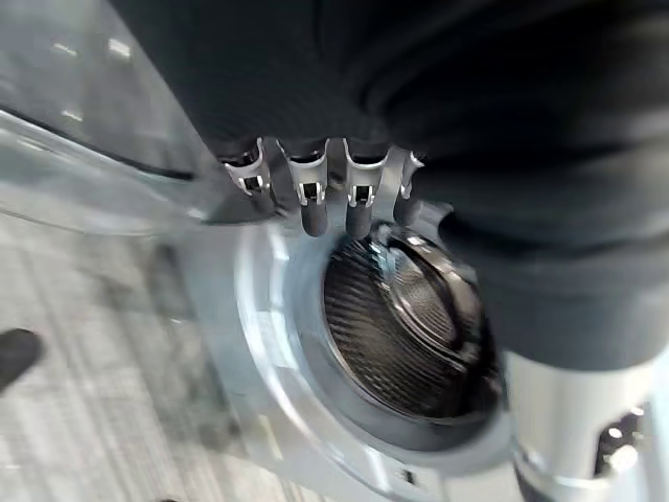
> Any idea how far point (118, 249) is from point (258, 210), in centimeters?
That's roughly 50.4 cm.
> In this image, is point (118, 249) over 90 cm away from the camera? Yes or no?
No.
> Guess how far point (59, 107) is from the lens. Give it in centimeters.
Estimated at 24.6 cm.
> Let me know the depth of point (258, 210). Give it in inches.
I'd estimate 6.7 in.
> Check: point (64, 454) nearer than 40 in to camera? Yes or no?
Yes.
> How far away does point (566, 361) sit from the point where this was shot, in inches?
Close to 2.6 in.
